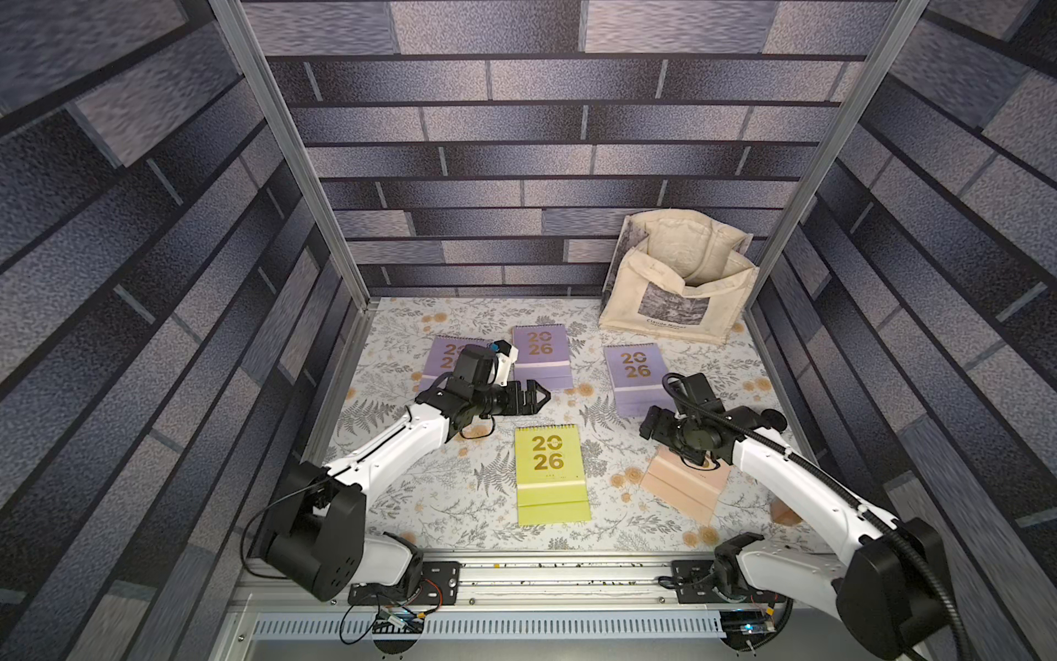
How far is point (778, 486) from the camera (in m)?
0.519
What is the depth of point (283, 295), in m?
0.884
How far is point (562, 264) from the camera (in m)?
1.188
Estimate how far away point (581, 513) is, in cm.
84.3
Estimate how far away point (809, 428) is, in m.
0.982
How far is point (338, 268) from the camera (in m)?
1.141
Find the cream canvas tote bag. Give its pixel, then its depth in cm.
(681, 272), 115.1 cm
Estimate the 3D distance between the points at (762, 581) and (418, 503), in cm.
64.3
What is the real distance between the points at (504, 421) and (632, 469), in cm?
31.6
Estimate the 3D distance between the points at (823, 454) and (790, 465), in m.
0.556
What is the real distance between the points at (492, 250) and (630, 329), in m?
0.456
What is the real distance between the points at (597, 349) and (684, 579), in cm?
56.5
